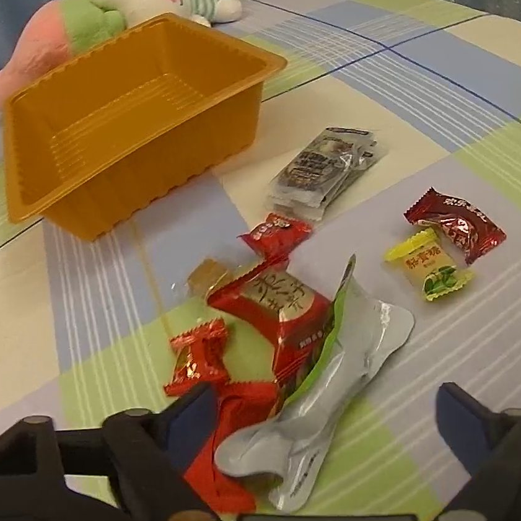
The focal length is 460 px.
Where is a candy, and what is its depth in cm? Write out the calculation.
Position in the image: (461, 222)
Endpoints: (420, 198), (491, 249)
Apparent size = sqrt((491 - 420)^2 + (249 - 198)^2) = 87 px
Actual size ≈ 5.1 cm
Distance = focal length * actual size / apparent size = 460 * 5.1 / 87 = 27.0 cm
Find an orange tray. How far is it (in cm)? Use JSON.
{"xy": [121, 124], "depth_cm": 40.9}
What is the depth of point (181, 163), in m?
0.31
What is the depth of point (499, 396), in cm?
19.8
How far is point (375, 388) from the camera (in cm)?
21.1
